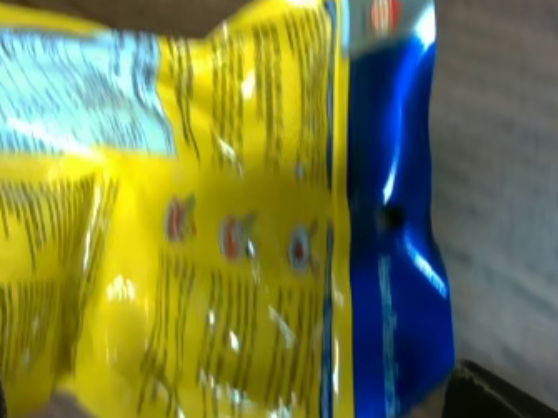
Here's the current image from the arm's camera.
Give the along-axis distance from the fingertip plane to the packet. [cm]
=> 5.7
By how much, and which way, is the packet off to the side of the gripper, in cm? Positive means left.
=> 2.1
